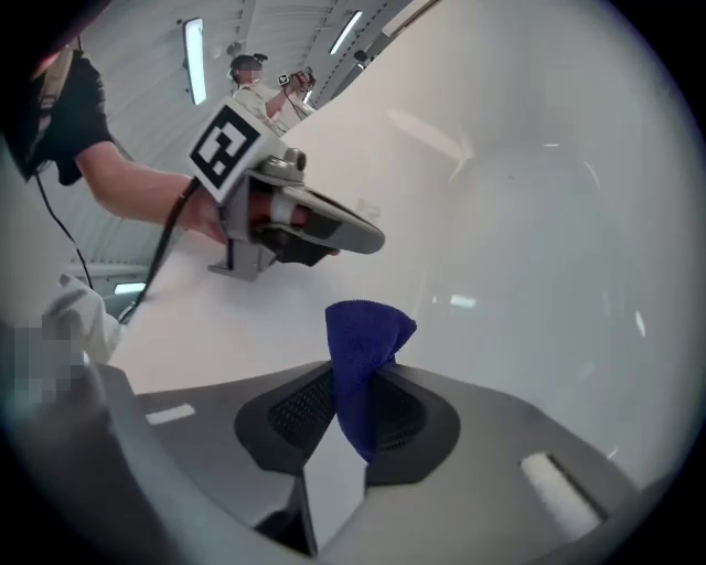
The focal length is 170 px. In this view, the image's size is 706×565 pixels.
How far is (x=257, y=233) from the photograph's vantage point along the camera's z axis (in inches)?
5.57

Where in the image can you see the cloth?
[364,341]

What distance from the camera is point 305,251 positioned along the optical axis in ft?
0.634

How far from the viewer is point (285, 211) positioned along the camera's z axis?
0.129 metres

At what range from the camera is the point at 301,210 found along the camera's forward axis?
13.1 centimetres

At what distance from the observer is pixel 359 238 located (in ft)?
0.491

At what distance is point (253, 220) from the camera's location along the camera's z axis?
127mm

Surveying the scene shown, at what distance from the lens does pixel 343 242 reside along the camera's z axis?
14.9 centimetres
